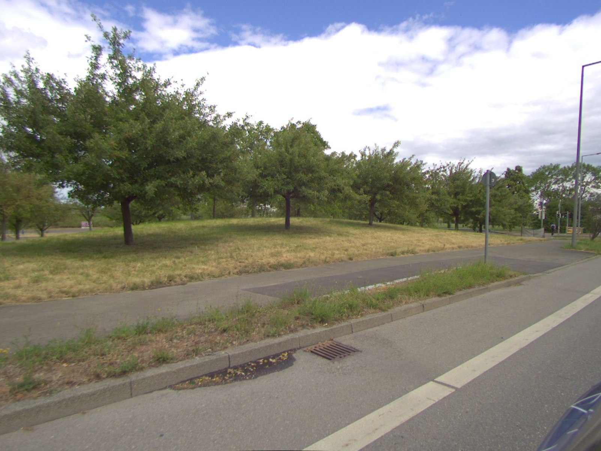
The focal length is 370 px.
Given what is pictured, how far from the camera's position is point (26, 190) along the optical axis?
19384mm

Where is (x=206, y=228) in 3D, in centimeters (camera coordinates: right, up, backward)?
(-467, -15, -1836)

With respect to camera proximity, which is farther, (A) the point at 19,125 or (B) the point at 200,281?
(A) the point at 19,125

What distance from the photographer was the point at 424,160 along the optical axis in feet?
72.4

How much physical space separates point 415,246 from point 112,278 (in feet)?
39.9

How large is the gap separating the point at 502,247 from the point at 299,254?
43.4 ft

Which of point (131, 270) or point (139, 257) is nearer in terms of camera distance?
point (131, 270)

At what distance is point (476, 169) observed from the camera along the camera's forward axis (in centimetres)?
3395

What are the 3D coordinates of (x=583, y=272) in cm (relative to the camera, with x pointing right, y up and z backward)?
(871, -139, -1195)

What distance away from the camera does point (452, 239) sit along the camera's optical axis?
20404mm

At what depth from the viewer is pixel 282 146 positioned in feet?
59.9

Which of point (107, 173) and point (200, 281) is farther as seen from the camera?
point (107, 173)

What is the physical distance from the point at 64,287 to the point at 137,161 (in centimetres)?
413

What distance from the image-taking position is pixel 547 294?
823 cm

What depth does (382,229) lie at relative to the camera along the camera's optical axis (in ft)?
72.2

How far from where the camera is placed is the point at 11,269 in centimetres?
784

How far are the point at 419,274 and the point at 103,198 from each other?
27.2ft

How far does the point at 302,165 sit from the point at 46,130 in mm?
9980

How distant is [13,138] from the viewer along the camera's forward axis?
860cm

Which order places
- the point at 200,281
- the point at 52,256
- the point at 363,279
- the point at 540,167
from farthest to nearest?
the point at 540,167 > the point at 52,256 > the point at 363,279 > the point at 200,281

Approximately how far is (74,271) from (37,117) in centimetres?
400

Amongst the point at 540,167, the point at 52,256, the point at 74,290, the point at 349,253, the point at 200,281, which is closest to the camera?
the point at 74,290

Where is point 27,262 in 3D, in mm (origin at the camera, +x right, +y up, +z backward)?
(-6519, -843, -8623)
